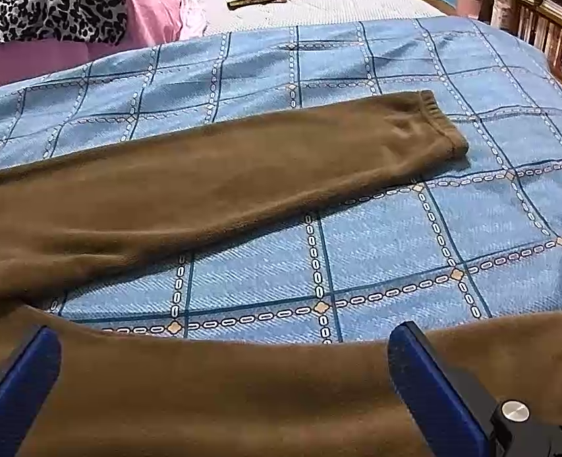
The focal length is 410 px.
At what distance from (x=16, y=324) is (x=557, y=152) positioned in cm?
69.8

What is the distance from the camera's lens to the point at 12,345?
1.057 ft

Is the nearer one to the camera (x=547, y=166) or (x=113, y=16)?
(x=547, y=166)

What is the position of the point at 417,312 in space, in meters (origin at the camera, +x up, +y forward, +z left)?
(-0.072, 0.338, -0.120)

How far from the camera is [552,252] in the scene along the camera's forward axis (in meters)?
0.352

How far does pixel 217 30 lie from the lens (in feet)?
4.365

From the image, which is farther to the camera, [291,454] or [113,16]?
[113,16]

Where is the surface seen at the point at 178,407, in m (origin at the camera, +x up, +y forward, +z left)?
(-0.134, 0.278, 0.073)

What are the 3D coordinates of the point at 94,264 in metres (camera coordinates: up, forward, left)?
(-0.038, 0.386, 0.189)

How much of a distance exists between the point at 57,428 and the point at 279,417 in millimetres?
181

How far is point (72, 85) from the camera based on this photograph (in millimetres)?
656

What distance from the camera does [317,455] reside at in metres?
0.246

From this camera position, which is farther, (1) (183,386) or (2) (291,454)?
(1) (183,386)

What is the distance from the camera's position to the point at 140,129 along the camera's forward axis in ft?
1.893

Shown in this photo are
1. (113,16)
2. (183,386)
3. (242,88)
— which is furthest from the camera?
(113,16)

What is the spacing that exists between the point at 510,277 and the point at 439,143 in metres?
0.208

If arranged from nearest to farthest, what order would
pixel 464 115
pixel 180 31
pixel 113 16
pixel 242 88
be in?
pixel 464 115
pixel 242 88
pixel 113 16
pixel 180 31

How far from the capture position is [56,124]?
0.607m

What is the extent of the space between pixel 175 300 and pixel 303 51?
50.7 cm

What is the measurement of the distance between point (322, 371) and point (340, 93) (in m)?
0.445

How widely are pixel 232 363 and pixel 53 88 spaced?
2.095 feet

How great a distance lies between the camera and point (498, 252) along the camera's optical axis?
37.2cm

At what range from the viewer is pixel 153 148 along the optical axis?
53.2 centimetres
